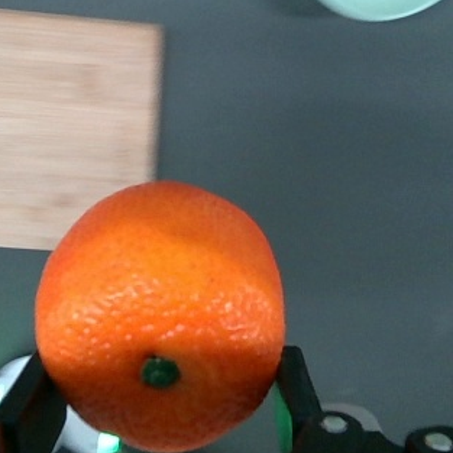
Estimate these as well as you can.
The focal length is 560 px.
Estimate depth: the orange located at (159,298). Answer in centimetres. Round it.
Somewhere near 13 centimetres.
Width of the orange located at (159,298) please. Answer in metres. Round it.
Around 0.06 metres across.
